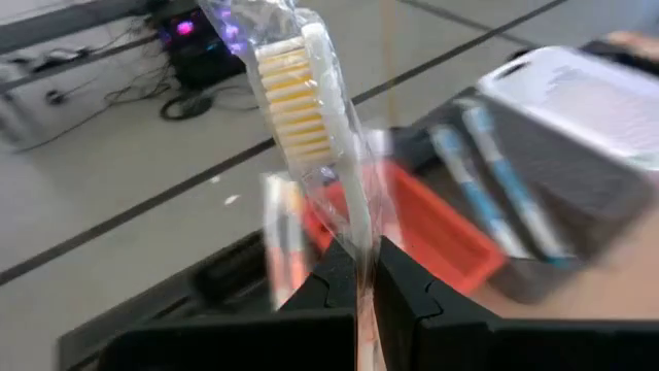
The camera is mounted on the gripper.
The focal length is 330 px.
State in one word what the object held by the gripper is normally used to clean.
Teeth
the depth at the spot at pixel (x=69, y=179)?
It's roughly 1706mm from the lens.
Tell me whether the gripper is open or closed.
Closed on an object
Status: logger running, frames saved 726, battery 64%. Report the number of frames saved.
726 frames
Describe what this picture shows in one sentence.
A black gripper holds a toothbrush in clear plastic wrapping above a blurry table with a red tray, a white container and more toothbrushes, with cables on the floor behind.
